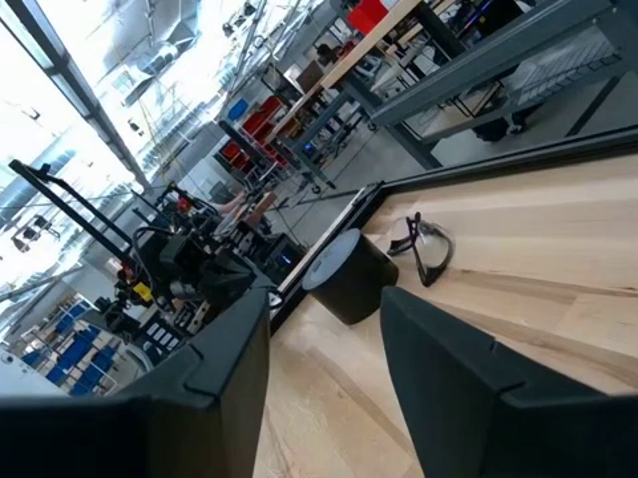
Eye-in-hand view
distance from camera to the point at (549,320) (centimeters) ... 32.9
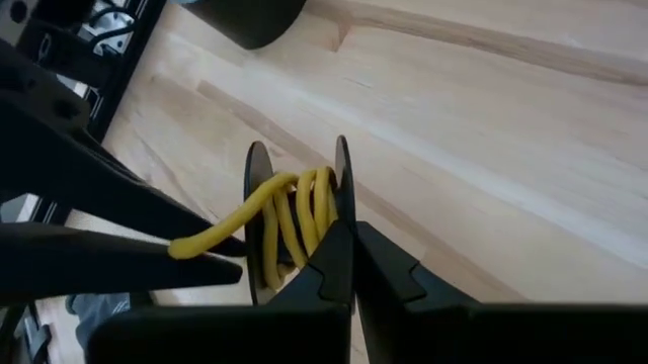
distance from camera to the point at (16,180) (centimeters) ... 7.5
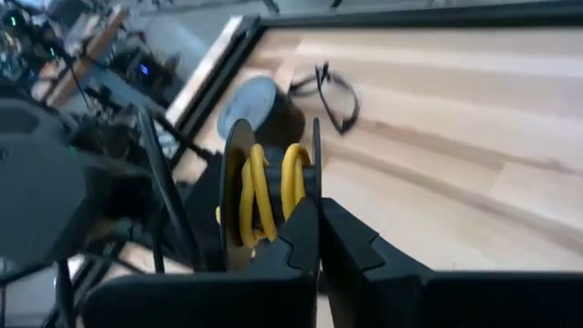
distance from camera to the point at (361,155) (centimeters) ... 35.3
